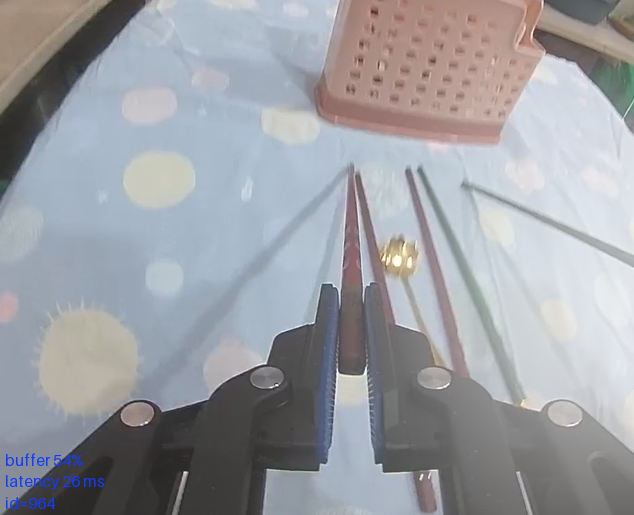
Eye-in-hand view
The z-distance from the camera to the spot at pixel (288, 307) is 0.247 m.
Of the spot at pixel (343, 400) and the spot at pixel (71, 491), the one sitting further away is the spot at pixel (343, 400).
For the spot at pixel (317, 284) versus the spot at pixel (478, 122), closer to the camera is the spot at pixel (317, 284).
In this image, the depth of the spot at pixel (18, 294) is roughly 0.213 m.
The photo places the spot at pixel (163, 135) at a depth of 0.303 m.
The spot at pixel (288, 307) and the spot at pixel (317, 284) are 0.025 m apart.
